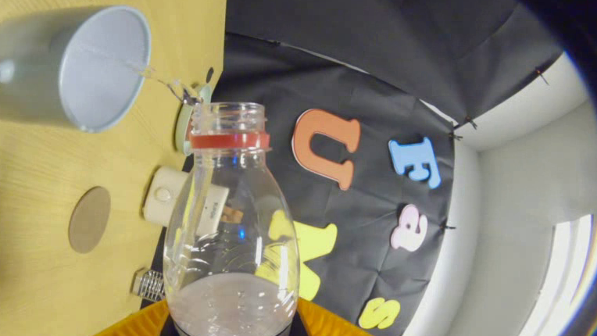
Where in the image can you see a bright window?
(558,284)

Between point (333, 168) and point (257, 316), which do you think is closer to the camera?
point (257, 316)

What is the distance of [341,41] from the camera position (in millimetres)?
1005

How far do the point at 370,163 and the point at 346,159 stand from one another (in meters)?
0.13

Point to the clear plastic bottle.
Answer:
[230, 252]

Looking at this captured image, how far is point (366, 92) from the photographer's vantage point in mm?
1180

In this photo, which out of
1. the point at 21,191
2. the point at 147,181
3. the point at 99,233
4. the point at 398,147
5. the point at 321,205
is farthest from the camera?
the point at 398,147

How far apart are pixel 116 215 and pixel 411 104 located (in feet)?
4.75

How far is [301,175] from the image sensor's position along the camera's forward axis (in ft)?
3.13

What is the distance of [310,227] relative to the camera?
3.050 ft

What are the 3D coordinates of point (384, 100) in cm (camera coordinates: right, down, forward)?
(45.4, -39.6, 122.0)

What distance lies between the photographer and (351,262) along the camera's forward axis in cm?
98.4

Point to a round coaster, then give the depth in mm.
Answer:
(90, 220), 260 mm

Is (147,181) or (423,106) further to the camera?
(423,106)

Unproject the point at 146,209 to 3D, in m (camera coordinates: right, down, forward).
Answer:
(-0.294, 0.090, 0.430)

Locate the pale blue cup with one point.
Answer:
[70, 69]

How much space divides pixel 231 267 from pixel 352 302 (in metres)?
1.11

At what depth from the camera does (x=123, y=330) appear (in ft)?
0.22

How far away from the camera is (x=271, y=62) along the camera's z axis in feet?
3.37

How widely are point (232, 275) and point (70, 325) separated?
1.300ft

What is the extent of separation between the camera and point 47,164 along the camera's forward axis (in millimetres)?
165
